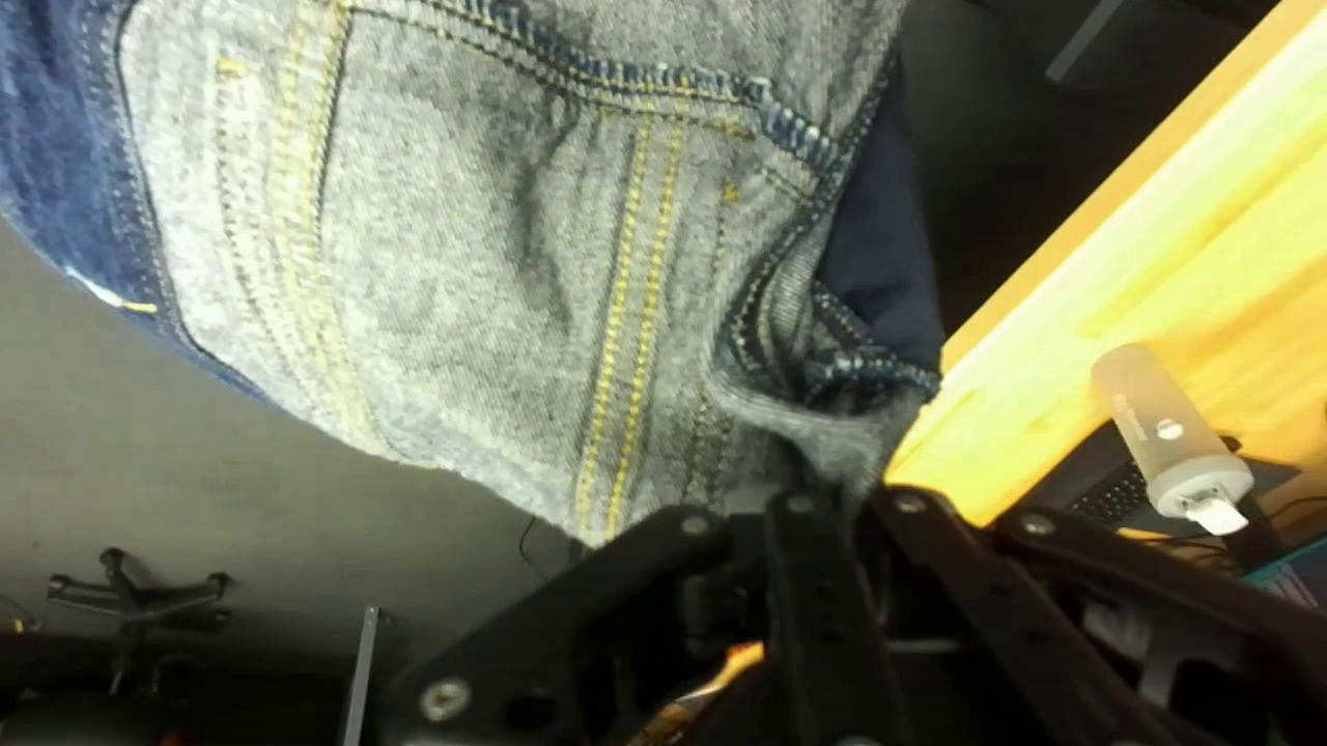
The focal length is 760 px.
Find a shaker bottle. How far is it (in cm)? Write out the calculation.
Location: (1156, 414)
Opposite edges: (1097, 362), (1237, 531)
Span in pixels = sqrt((1237 - 1097)**2 + (531 - 362)**2) = 219 px
Actual span ~ 22.4 cm
Distance = focal length * actual span / span in pixels = 760 * 22.4 / 219 = 77.7 cm
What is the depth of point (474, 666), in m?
0.091
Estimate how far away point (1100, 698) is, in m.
0.076
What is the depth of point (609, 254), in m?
0.182
